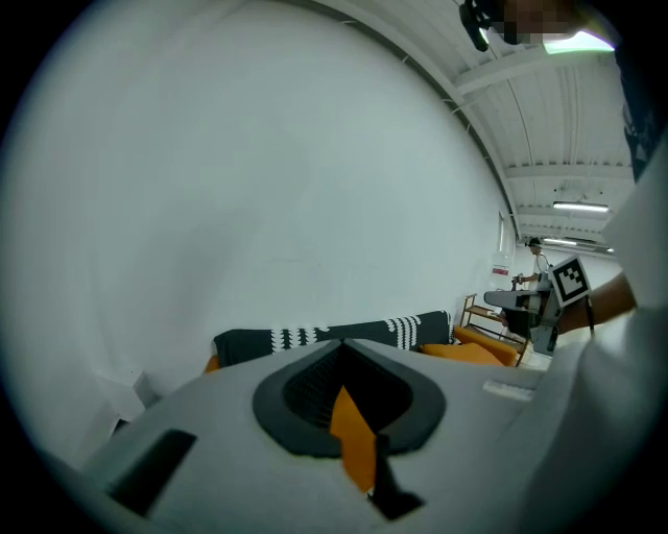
[request] How far apart are the spot at [263, 244] and the spot at [280, 122] in real space, point to point?
[reply] Around 19.1 inches, point to point.
[request] Could you estimate how far the sofa backrest at [257, 341] is from the camera?
[reply] 19.5 inches from the camera.
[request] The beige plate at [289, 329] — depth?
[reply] I can't find the beige plate in this picture.
